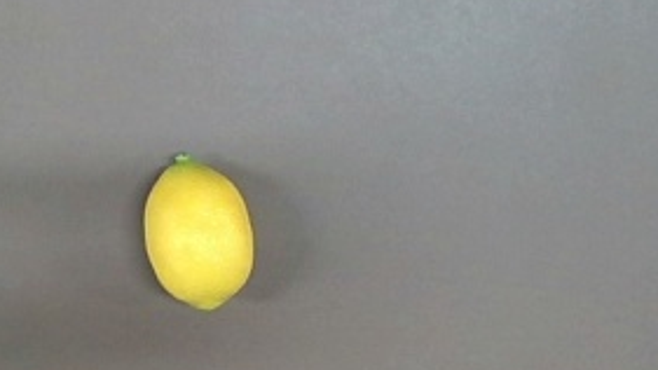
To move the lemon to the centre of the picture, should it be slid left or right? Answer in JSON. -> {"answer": "right"}
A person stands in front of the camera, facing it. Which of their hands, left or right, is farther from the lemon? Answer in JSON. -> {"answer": "left"}
